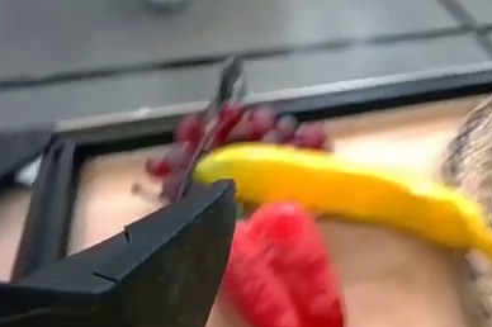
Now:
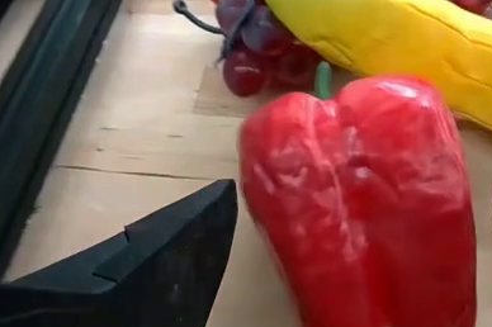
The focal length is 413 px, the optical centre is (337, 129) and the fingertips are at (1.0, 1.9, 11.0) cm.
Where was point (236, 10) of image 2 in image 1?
[176, 180]
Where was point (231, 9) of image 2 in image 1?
[172, 180]
